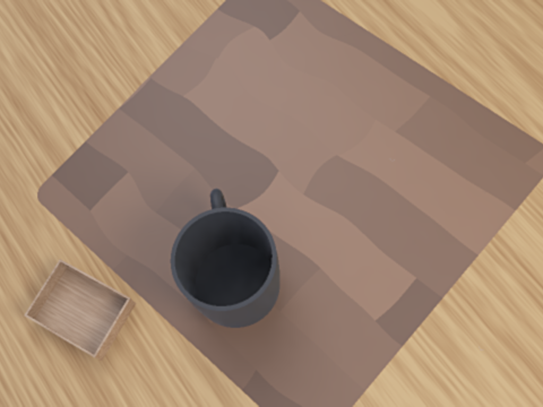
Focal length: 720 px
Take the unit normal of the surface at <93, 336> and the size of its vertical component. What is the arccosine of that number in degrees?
0
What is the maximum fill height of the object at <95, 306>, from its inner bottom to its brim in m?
0.02
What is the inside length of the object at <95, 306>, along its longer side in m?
0.08
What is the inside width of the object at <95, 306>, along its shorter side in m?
0.06
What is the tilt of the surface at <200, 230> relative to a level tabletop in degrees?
89
